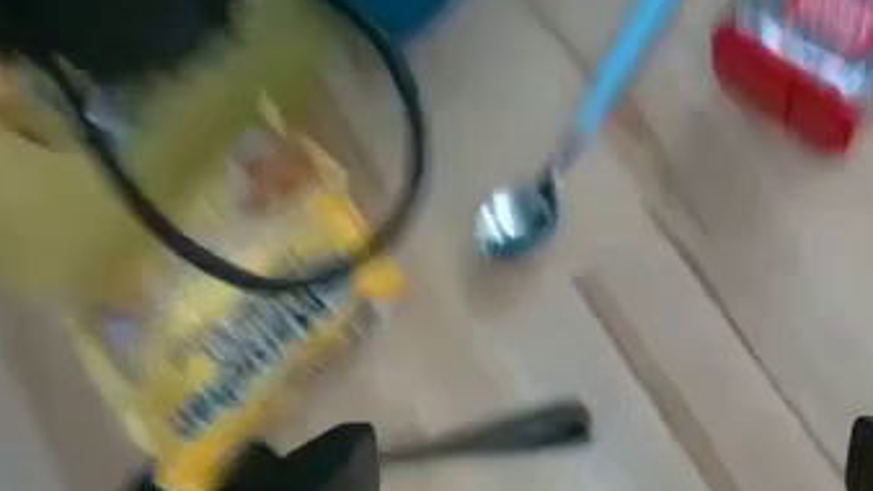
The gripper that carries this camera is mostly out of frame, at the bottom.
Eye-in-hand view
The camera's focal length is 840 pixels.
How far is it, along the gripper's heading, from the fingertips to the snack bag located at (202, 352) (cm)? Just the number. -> 22
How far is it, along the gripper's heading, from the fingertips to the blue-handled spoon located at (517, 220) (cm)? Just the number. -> 25
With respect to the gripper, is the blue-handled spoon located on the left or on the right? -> left
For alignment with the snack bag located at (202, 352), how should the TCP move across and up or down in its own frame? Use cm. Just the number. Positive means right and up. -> (-15, -7)
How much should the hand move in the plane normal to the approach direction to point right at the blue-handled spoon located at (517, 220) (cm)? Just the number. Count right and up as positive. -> (-2, -3)
